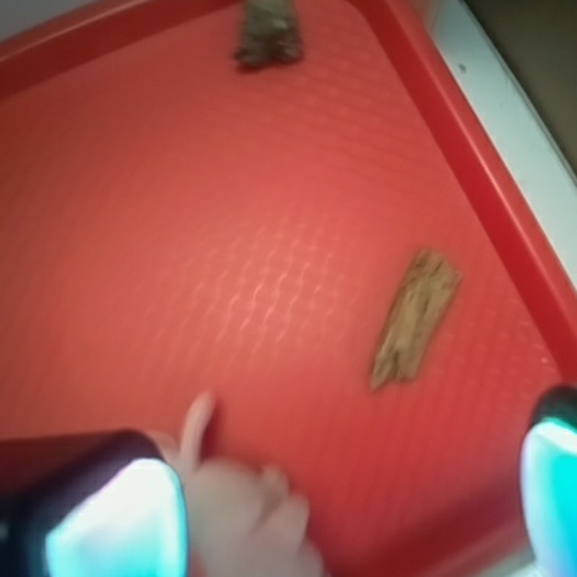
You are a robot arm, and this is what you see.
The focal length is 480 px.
If the wood chip at 416,320 got shoved toward the pink plush toy at 259,538, would it move to the right from the camera's view?
no
Suppose the image were accidentally flipped horizontally. Would the wood chip at 416,320 then show up to the right or left of the pink plush toy at 259,538?
left
